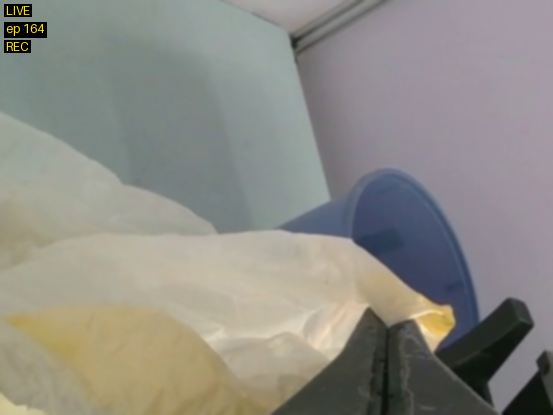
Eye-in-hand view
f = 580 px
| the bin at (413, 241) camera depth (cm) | 66 |
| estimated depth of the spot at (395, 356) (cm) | 10 |
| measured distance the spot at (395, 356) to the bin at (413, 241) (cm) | 58 |
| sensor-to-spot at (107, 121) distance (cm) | 70 |
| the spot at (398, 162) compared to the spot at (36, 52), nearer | spot at (36, 52) |
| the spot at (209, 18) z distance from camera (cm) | 90 |
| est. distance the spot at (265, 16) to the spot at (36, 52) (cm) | 44 |
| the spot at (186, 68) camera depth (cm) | 83 |
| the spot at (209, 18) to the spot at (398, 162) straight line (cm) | 37 |
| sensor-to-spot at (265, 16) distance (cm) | 101 |
